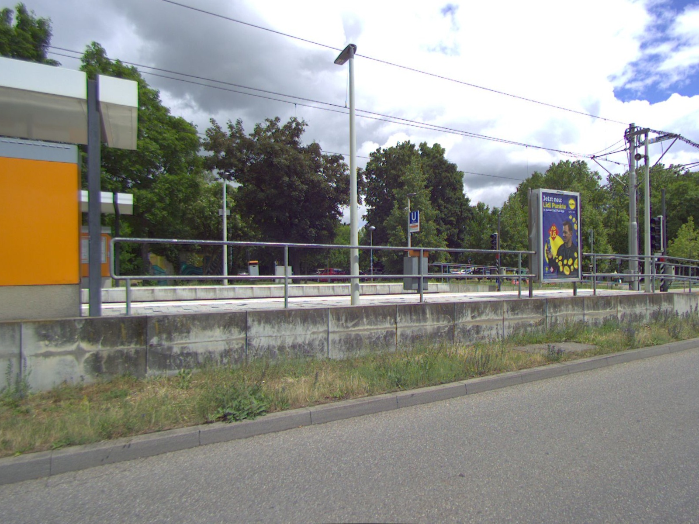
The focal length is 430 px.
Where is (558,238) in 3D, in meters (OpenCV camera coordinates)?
(4.47, -0.48, 8.96)

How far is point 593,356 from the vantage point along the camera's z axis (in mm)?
6439

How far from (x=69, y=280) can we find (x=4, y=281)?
23.1 inches

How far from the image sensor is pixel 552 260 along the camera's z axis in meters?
8.83

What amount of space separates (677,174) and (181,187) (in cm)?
7102

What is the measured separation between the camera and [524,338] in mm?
7839

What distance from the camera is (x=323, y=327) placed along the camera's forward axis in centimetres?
637

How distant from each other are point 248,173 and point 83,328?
19021 millimetres

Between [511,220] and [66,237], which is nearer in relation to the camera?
[66,237]

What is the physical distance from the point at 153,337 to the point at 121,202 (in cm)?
937

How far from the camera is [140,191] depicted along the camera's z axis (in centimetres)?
2060

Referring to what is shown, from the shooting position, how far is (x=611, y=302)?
9.57 meters

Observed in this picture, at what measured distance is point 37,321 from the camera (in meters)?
4.85

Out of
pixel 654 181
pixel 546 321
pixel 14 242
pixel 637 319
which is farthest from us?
pixel 654 181

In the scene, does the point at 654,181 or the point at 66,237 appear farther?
the point at 654,181

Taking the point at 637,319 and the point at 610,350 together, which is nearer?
the point at 610,350

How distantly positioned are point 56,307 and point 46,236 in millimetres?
784

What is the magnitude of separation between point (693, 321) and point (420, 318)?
6590mm

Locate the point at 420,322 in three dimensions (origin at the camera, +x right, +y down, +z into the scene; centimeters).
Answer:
(119, 98, 716)

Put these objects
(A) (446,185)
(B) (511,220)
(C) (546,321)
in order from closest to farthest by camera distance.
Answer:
(C) (546,321), (B) (511,220), (A) (446,185)

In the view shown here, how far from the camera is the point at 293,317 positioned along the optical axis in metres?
6.16

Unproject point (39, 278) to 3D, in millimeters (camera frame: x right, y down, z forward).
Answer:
(-3482, 178, 5016)

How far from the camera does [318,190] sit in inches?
923
